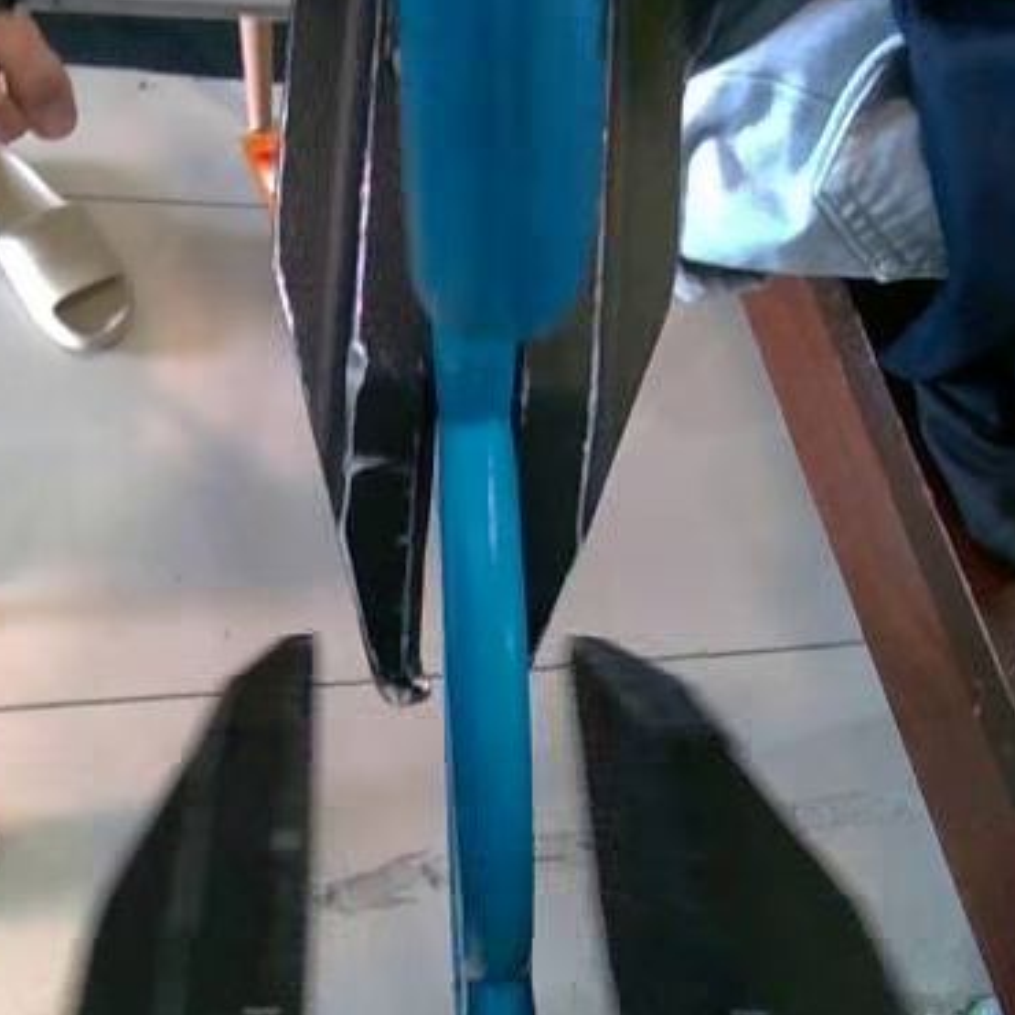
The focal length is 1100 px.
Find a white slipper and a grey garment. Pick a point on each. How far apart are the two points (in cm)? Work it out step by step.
White slipper: at (56, 256), depth ≈ 105.9 cm
Grey garment: at (805, 165), depth ≈ 33.5 cm
Difference across the image ≈ 44.8 cm
Depth difference = 105.9 − 33.5 = 72.4 cm
Total distance = √(difference across the image² + depth difference²) = √(44.8² + 72.4²) = 85.1 cm
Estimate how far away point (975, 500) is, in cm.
37.8
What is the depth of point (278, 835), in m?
0.083
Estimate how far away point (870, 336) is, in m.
0.399
